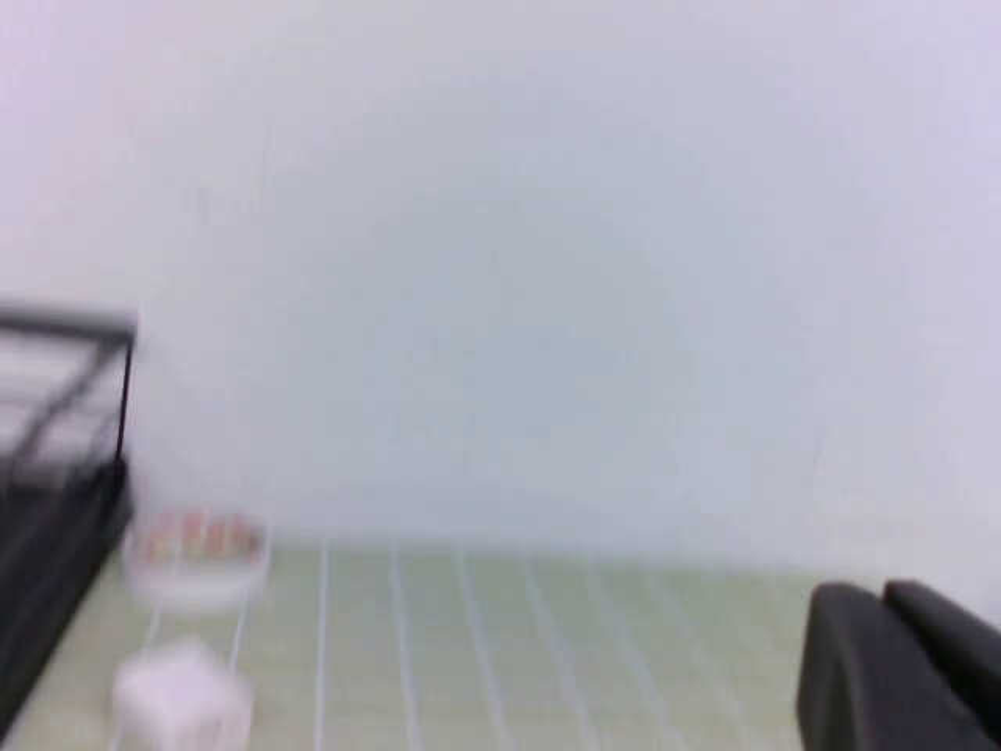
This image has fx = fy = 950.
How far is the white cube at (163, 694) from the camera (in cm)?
46.5
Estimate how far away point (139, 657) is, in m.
0.541
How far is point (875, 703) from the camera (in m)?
0.089
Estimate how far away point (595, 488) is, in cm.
75.9
